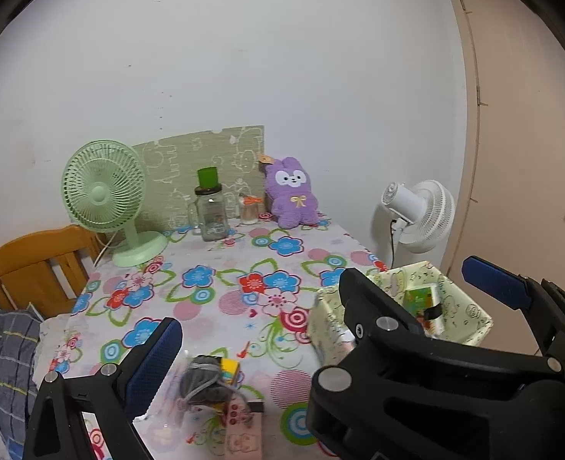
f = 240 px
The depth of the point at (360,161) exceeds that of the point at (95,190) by 0.45 metres.
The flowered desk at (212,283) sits 0.45 metres from the camera.
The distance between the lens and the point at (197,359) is 0.23 metres.
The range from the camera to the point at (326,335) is 0.24 metres.
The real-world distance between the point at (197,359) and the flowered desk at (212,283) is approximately 0.23 metres.
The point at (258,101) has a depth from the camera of 0.64 metres.
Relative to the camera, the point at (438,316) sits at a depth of 0.26 metres.
